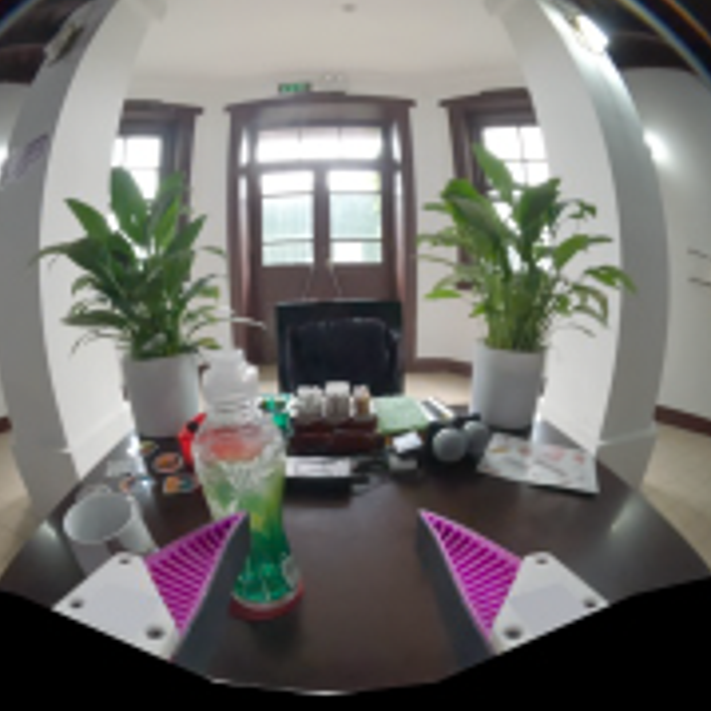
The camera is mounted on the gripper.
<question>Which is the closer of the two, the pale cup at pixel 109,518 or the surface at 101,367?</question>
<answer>The pale cup at pixel 109,518.</answer>
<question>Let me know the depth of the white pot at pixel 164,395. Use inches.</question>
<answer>22.0 inches.</answer>
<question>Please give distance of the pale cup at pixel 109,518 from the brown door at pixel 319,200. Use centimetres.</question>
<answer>364.5 centimetres.</answer>
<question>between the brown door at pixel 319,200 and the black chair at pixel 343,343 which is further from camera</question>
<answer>The brown door.</answer>
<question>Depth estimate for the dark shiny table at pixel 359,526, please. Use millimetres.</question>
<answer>376 millimetres.</answer>
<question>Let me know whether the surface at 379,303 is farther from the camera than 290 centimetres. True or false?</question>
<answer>False.</answer>
